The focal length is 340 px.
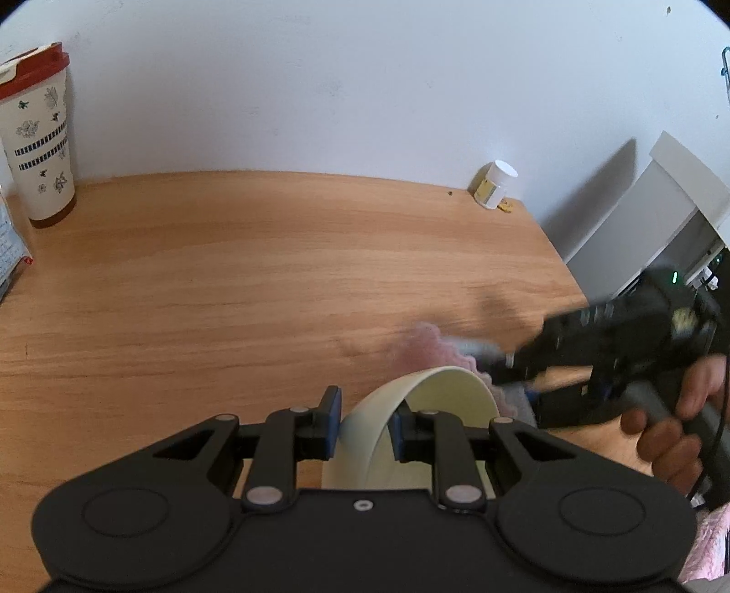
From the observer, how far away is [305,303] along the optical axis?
28.8 centimetres

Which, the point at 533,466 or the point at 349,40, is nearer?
the point at 533,466

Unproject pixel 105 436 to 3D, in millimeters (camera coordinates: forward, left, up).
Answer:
(171, 175, -89)

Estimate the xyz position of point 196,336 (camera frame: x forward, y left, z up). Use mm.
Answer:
(239, 126, -23)

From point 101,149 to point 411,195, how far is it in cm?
39.6

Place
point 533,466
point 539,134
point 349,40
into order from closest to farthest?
1. point 533,466
2. point 349,40
3. point 539,134

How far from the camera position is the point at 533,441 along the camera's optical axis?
7.7 cm

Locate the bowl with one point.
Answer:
(438, 402)

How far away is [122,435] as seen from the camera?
0.177 meters

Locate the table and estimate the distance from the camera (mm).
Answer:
(228,274), 280 mm

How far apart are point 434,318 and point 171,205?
0.292 meters

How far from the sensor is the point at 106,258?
24.7 centimetres

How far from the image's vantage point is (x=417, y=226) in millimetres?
402

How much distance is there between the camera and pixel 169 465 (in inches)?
2.46

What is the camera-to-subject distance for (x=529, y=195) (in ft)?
1.777

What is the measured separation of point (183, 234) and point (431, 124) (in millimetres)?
317

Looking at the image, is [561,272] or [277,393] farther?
[561,272]

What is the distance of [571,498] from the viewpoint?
0.051 meters

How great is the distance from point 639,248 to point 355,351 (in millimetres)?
509
